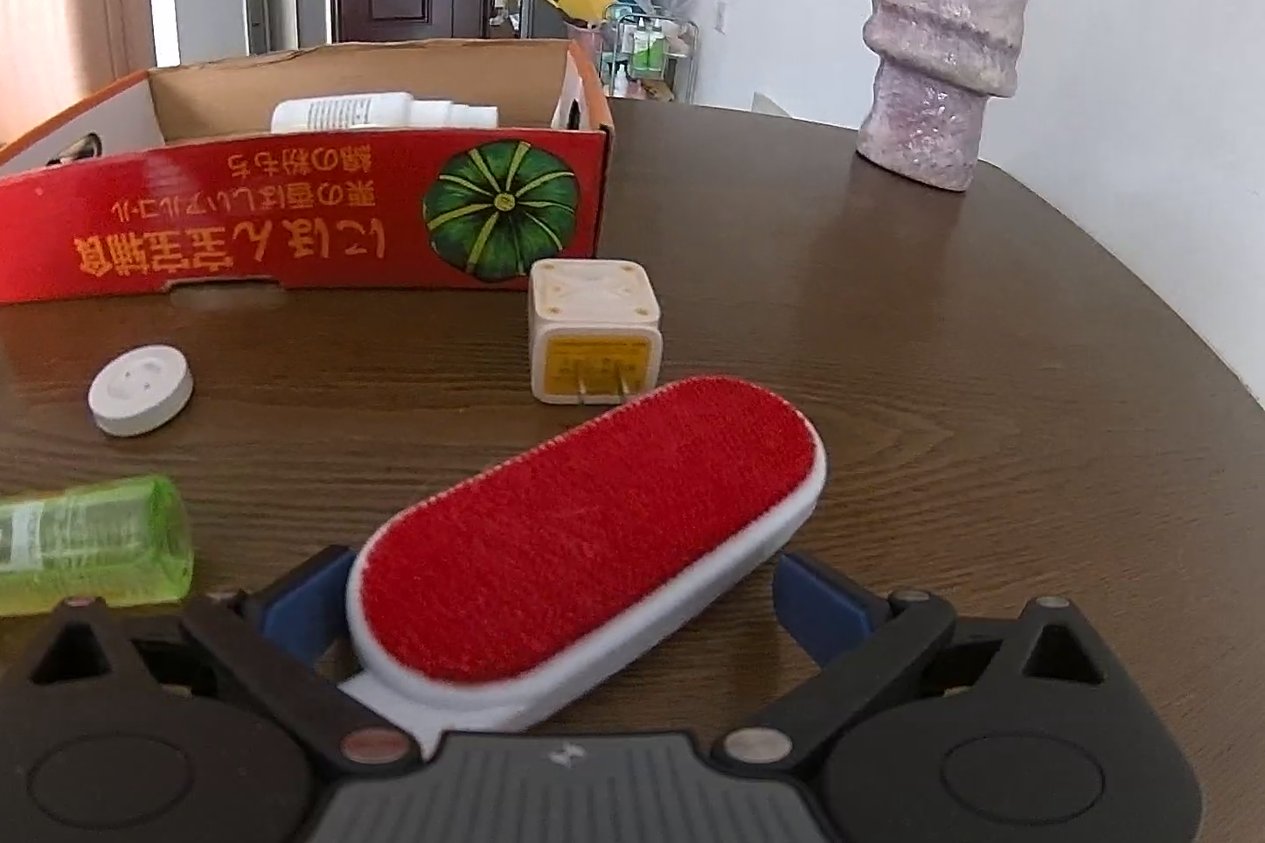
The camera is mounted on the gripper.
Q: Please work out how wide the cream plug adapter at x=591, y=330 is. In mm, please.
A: Approximately 40 millimetres
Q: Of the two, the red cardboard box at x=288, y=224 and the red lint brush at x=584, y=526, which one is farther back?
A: The red cardboard box
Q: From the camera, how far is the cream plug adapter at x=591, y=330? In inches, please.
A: Approximately 8 inches
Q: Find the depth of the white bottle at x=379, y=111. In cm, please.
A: Approximately 24 centimetres
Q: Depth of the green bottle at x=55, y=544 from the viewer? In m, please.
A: Approximately 0.12 metres
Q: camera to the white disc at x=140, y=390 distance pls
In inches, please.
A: Approximately 8 inches
